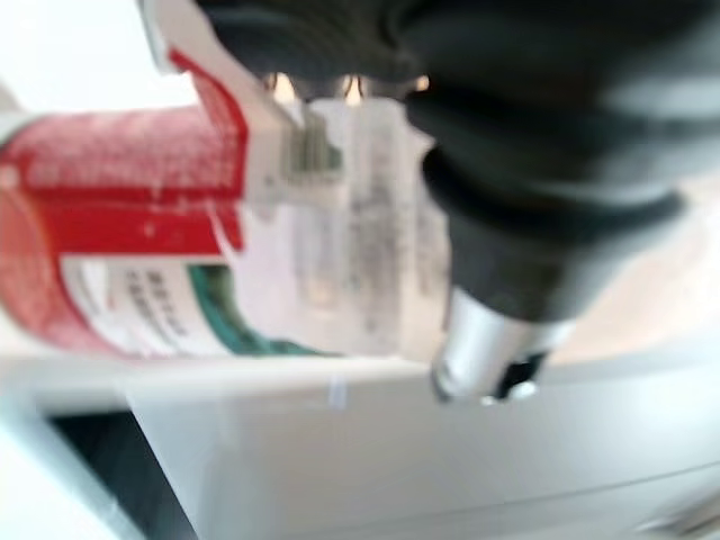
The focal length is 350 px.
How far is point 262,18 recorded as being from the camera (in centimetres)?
7.0

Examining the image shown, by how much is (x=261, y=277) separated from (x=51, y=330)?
0.234ft

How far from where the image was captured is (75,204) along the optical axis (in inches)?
3.78

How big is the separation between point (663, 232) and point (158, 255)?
11.6 centimetres

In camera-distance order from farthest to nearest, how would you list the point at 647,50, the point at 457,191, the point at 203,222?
the point at 203,222
the point at 457,191
the point at 647,50

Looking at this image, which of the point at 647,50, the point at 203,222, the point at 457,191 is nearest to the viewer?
the point at 647,50

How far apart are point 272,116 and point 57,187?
0.062m

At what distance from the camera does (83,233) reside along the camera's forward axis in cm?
9.8

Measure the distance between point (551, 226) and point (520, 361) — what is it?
4.3cm

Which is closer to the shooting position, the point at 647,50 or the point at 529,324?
the point at 647,50

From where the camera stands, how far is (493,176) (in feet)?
0.204

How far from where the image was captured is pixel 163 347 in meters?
0.111

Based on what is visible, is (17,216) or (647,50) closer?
(647,50)

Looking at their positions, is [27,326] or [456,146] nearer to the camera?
[456,146]

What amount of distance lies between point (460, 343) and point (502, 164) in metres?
0.051

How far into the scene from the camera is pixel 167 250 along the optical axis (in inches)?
3.88

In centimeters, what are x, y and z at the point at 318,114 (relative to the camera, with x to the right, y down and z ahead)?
(-1.2, -4.5, 9.1)

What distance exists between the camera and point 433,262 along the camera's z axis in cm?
9.4

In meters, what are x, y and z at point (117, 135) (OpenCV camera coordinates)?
(-0.068, -0.042, 0.097)

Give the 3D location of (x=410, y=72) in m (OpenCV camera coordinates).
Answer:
(0.009, -0.046, 0.074)

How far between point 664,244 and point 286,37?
0.372ft

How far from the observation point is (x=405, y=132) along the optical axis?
8.9 centimetres

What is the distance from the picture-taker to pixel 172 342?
110mm
